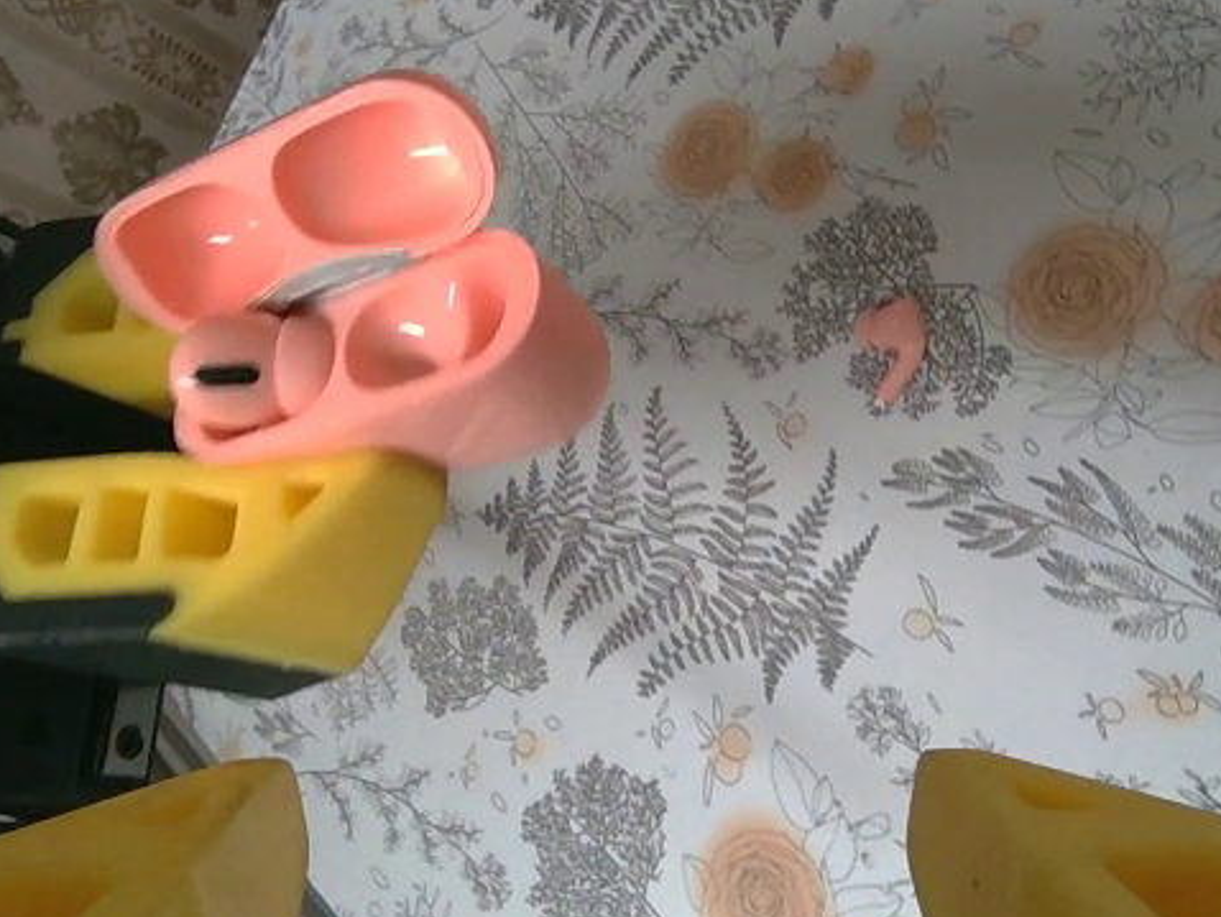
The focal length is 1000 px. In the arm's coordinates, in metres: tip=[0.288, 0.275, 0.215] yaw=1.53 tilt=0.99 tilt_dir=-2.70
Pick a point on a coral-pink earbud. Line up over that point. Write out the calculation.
Coral-pink earbud: at (897, 325)
Spot straight below the gripper: (1073, 809)
Offset right in the picture ~ -0.024 m
Offset up in the picture ~ 0.140 m
Picture right, in the arm's axes = (cos(yaw), sin(yaw)) = (cos(1.53), sin(1.53)) = (0.041, 0.999)
Picture up, in the arm's axes = (-sin(yaw), cos(yaw)) = (-0.999, 0.041)
Move = offset right * picture right + offset up * picture up = -0.024 * (0.041, 0.999) + 0.140 * (-0.999, 0.041) = (-0.141, -0.018) m
New position = tip + move = (0.288, 0.275) + (-0.141, -0.018) = (0.147, 0.257) m
Distance to move = sqrt((-0.141)**2 + (-0.018)**2) = 0.142 m
Already lined up (within 0.02 m)? 0.142 >= 0.02, so no
